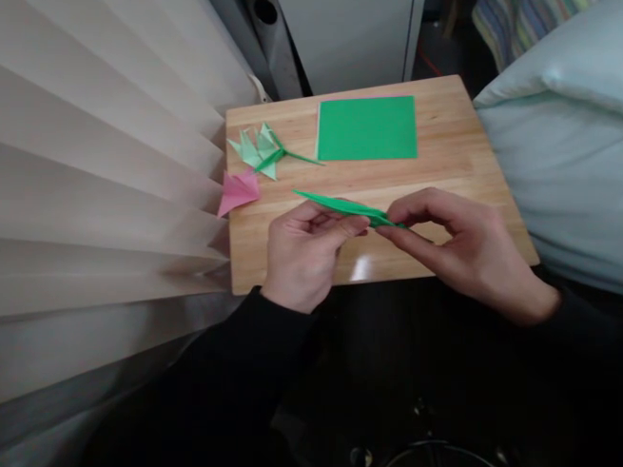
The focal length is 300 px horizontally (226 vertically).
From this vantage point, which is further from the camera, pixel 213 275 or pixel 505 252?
pixel 213 275

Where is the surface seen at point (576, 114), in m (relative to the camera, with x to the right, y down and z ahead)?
(0.326, -0.193, 0.323)

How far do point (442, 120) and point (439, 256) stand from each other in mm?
340

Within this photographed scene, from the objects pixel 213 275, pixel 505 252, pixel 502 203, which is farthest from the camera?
pixel 213 275

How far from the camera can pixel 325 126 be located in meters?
0.457

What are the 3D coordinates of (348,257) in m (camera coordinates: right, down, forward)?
(0.053, 0.044, 0.434)

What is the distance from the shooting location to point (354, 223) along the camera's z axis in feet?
0.775

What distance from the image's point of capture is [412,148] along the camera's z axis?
424 mm

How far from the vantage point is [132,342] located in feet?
1.119

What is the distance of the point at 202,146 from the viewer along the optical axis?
447mm

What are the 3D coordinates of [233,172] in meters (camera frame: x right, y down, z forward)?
(-0.122, -0.129, 0.473)

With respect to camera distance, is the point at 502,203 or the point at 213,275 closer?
the point at 502,203

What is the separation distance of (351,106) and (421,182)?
0.669 feet

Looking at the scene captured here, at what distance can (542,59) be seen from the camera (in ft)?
0.994

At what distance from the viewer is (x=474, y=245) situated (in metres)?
0.199

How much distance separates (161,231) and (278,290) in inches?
7.90

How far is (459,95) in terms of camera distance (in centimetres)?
41.9

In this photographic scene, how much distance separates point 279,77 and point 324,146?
1.615 ft

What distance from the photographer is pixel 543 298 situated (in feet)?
0.668

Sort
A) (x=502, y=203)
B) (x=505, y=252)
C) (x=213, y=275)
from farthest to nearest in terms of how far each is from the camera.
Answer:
1. (x=213, y=275)
2. (x=502, y=203)
3. (x=505, y=252)

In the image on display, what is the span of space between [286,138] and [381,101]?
0.171 metres

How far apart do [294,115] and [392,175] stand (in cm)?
21.4

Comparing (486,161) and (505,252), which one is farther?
(486,161)
